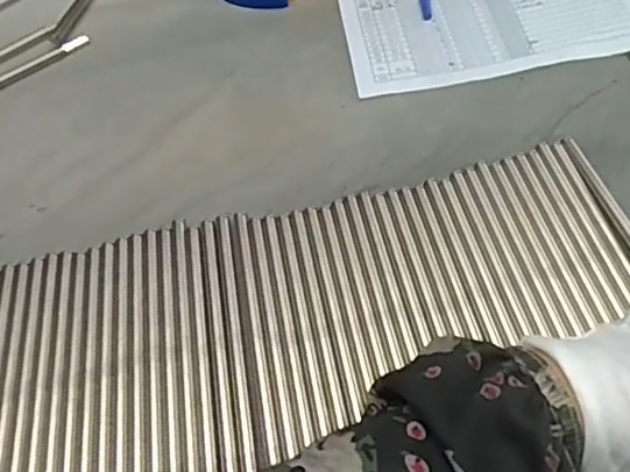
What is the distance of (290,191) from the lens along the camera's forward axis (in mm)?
394

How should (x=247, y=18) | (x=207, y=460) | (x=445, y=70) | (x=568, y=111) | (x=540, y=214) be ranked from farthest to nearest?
(x=247, y=18), (x=445, y=70), (x=568, y=111), (x=540, y=214), (x=207, y=460)

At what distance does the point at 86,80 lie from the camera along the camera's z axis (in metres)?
0.478

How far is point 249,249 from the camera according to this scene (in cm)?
36.8

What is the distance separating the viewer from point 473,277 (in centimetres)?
33.3

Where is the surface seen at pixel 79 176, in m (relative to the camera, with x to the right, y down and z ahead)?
(-0.148, -0.039, 0.428)

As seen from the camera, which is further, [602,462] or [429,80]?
[429,80]

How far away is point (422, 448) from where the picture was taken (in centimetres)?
22.6

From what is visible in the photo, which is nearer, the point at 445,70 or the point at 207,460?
the point at 207,460

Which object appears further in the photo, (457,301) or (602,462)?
(457,301)

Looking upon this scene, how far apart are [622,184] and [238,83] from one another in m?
0.260

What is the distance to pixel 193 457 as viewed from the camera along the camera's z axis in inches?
12.14

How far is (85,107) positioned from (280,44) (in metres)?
0.141

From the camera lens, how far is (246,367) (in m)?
0.329

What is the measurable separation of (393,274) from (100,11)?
34.3 centimetres

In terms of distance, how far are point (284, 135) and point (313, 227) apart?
0.080 m

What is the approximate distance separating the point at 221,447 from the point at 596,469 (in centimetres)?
16.4

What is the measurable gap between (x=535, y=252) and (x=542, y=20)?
199mm

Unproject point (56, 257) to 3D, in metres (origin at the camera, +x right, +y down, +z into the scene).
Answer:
(-0.145, 0.011, 0.387)

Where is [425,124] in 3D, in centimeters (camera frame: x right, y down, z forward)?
(7.1, -7.1, 40.5)

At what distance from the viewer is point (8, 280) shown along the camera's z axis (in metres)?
0.386

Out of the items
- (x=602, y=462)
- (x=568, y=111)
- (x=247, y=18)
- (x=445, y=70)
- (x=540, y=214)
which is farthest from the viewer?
(x=247, y=18)

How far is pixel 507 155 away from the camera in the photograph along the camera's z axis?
14.97 inches
